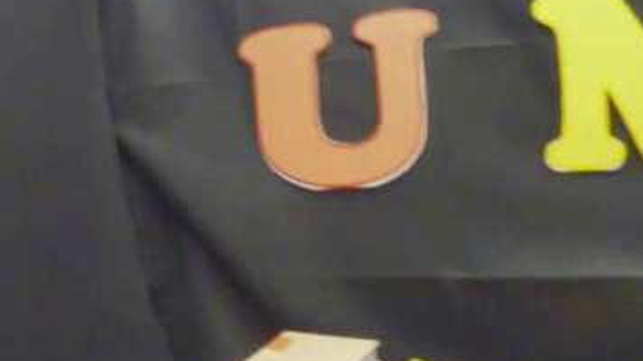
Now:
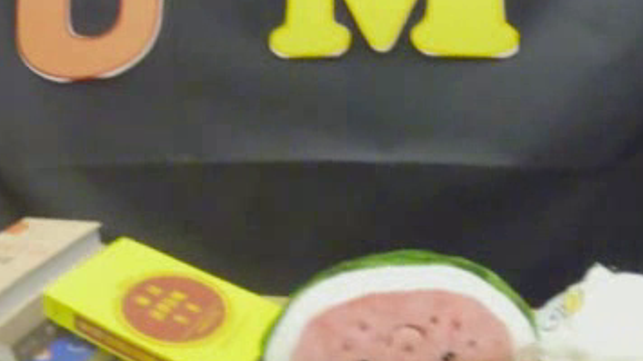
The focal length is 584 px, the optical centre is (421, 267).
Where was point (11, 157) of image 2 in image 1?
[261, 267]
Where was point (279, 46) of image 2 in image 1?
[554, 159]
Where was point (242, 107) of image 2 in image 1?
[515, 220]
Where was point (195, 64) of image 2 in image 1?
[463, 174]
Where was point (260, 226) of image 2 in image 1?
[538, 340]
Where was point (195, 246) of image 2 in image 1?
out of view
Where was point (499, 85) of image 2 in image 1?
out of view
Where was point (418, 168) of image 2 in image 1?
out of view
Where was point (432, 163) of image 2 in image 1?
out of view
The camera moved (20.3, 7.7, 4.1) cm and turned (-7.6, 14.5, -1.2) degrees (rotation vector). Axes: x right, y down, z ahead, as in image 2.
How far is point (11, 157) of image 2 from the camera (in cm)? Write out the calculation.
Same point in image 1: (261, 267)
Lens distortion: too large to triangulate
Estimated depth: about 79.5 cm
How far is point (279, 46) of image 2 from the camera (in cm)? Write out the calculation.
Same point in image 1: (554, 159)
Lens distortion: too large to triangulate
Estimated depth: about 75.7 cm
